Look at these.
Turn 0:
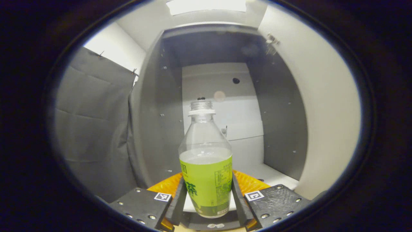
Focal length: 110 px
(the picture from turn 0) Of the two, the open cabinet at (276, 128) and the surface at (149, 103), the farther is the open cabinet at (276, 128).
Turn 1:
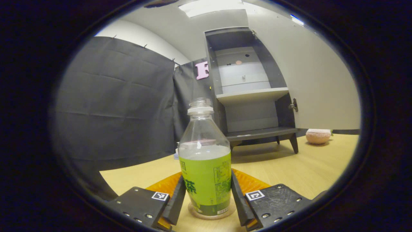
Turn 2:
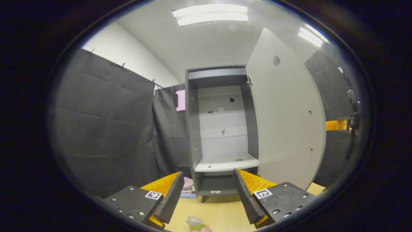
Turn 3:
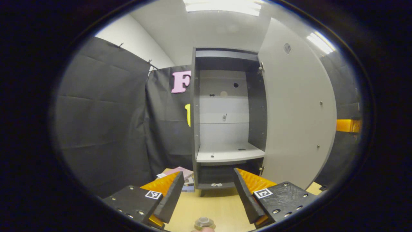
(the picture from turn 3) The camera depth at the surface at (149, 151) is 42 in.
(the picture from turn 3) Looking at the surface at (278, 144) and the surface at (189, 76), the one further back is the surface at (189, 76).
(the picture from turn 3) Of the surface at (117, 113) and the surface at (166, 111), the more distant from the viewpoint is the surface at (166, 111).
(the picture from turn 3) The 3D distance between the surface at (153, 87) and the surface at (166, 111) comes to 16 in.
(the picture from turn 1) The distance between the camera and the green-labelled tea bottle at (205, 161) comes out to 3 in.
